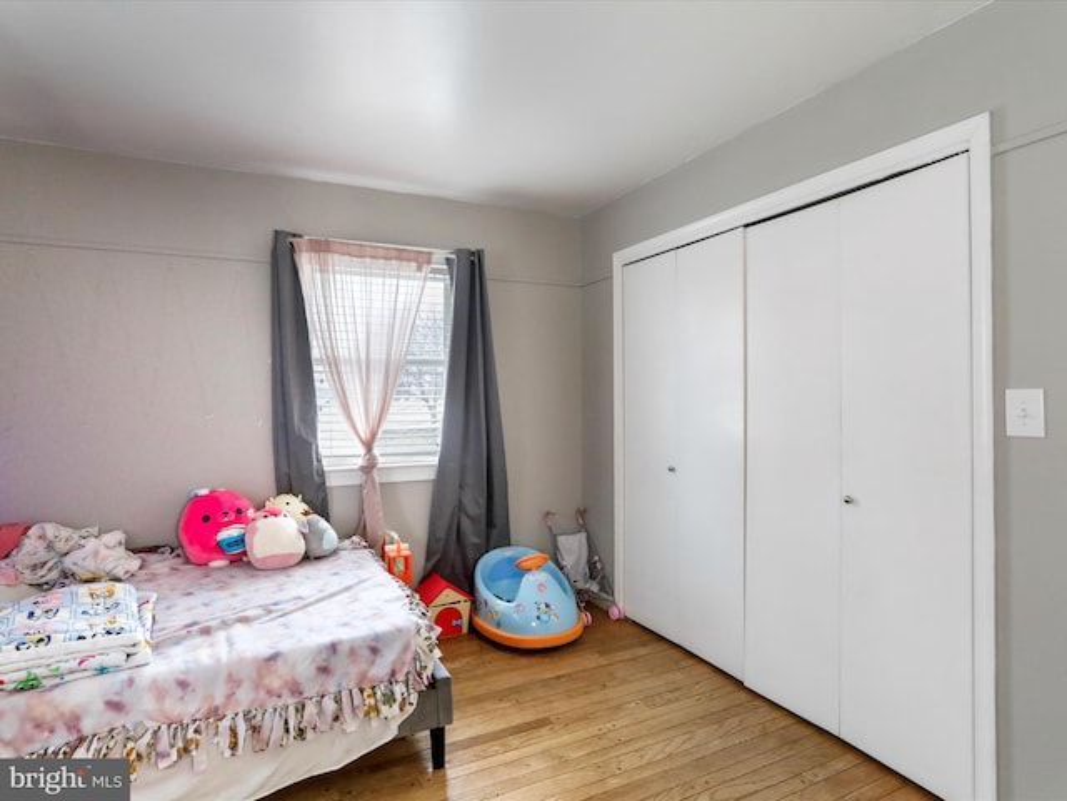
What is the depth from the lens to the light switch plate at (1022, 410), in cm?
170.9
